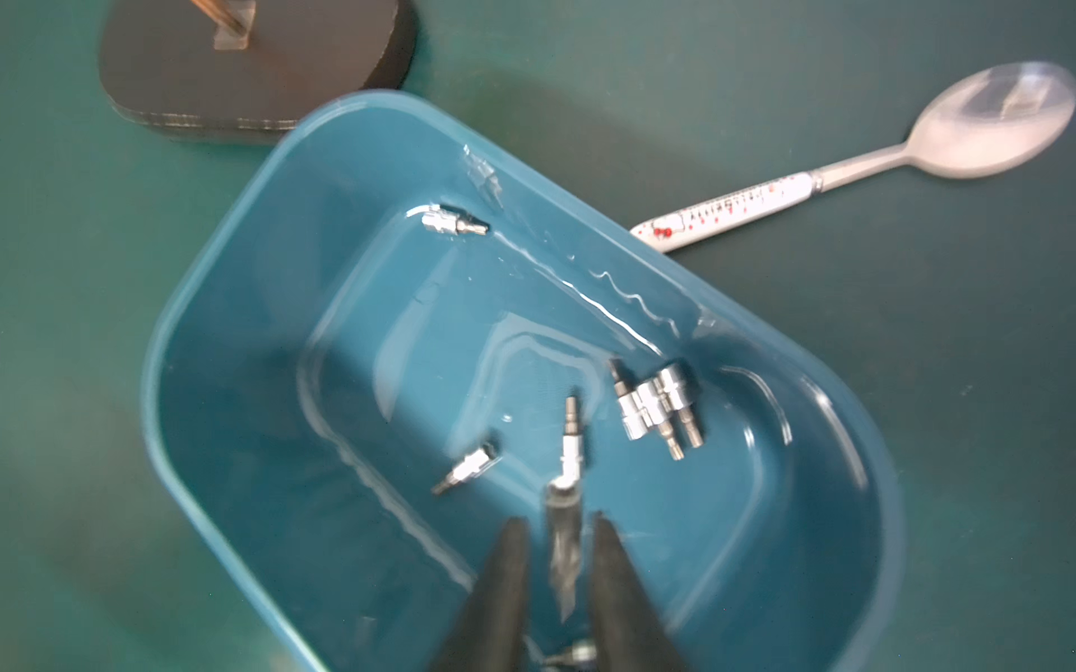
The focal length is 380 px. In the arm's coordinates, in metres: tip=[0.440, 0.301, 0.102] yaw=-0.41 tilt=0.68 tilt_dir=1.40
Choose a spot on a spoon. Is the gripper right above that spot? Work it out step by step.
Spoon: at (988, 124)
Where the gripper would land: (546, 545)
Offset right in the image ≈ 0.177 m
Offset up in the image ≈ 0.143 m
Image right, in the arm's axes = (cos(yaw), sin(yaw)) = (cos(-0.41), sin(-0.41)) = (0.917, -0.399)
Image up, in the arm's axes = (-sin(yaw), cos(yaw)) = (0.399, 0.917)
Move = offset right * image right + offset up * image up = 0.177 * (0.917, -0.399) + 0.143 * (0.399, 0.917) = (0.219, 0.061) m
Target = tip + move = (0.440, 0.301) + (0.219, 0.061) = (0.659, 0.362) m
Length of the move = sqrt(0.219^2 + 0.061^2) = 0.227 m
Lined up (within 0.02 m)? 0.227 >= 0.02, so no
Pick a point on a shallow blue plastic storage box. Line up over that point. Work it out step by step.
Shallow blue plastic storage box: at (356, 341)
Where the gripper would land: (546, 545)
Offset right in the image ≈ -0.120 m
Offset up in the image ≈ 0.065 m
Image right, in the arm's axes = (cos(yaw), sin(yaw)) = (cos(-0.41), sin(-0.41)) = (0.917, -0.399)
Image up, in the arm's axes = (-sin(yaw), cos(yaw)) = (0.399, 0.917)
Move = offset right * image right + offset up * image up = -0.120 * (0.917, -0.399) + 0.065 * (0.399, 0.917) = (-0.084, 0.107) m
Target = tip + move = (0.440, 0.301) + (-0.084, 0.107) = (0.356, 0.408) m
Length of the move = sqrt((-0.084)^2 + 0.107^2) = 0.136 m
Already lined up (within 0.02 m)? 0.136 >= 0.02, so no
